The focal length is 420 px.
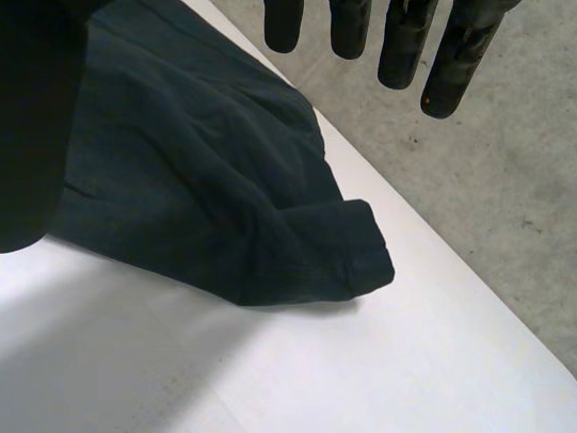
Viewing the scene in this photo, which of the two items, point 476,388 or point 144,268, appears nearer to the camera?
point 144,268

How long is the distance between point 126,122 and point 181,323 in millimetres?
128

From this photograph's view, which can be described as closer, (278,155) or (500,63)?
(278,155)

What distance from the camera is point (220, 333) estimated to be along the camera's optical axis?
247 mm

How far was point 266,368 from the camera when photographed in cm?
25.3

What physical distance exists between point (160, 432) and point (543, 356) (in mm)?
613

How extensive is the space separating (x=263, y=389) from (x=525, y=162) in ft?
1.783

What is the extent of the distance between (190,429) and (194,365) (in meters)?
0.033

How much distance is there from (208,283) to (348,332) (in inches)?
5.06

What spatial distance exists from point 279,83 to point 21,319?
427mm

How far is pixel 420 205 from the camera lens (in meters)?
0.692

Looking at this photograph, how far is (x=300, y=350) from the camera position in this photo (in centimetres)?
28.3

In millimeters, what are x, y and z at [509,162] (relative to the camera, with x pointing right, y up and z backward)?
(320, 79, -625)

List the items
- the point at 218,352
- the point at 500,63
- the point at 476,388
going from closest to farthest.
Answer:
the point at 218,352, the point at 476,388, the point at 500,63

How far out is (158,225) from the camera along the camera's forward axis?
248 millimetres

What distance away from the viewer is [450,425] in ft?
1.126

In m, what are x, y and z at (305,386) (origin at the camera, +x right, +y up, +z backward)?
(0.010, -0.106, -0.264)

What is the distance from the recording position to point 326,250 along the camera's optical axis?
29.7cm

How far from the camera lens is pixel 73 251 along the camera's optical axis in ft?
0.706

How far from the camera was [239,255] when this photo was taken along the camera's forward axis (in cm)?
27.3

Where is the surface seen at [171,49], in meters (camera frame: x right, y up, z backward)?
(-0.120, 0.171, -0.419)

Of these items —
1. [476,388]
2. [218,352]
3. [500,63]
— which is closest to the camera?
[218,352]
